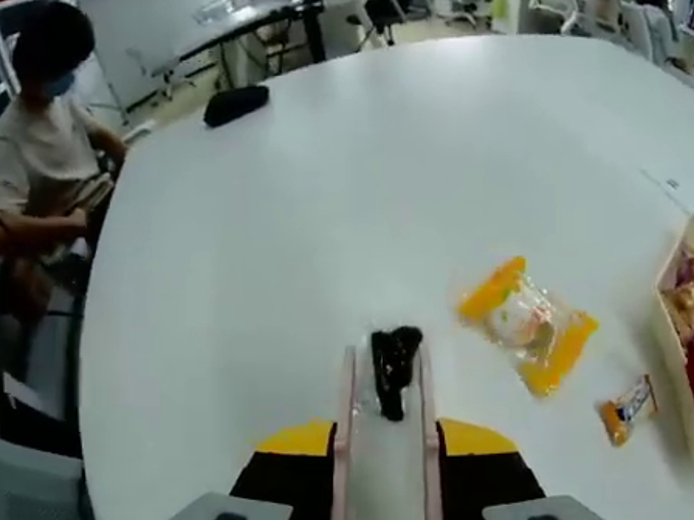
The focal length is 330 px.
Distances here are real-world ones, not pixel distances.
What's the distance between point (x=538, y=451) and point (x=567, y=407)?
approx 1.1 inches
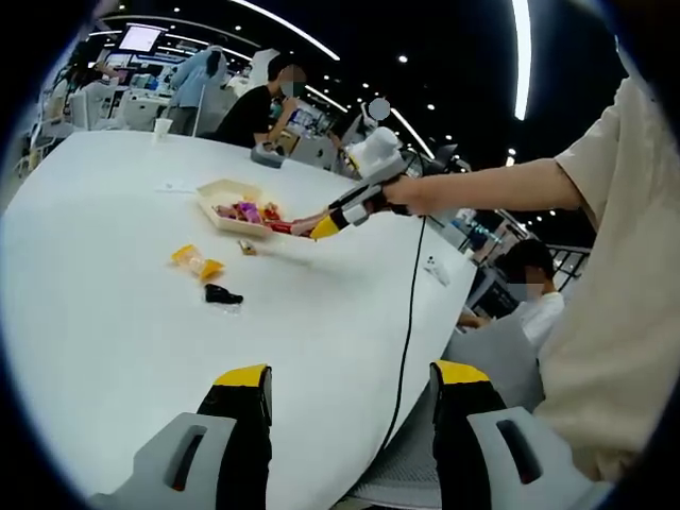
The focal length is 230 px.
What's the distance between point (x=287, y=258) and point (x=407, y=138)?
approx 225.6 inches
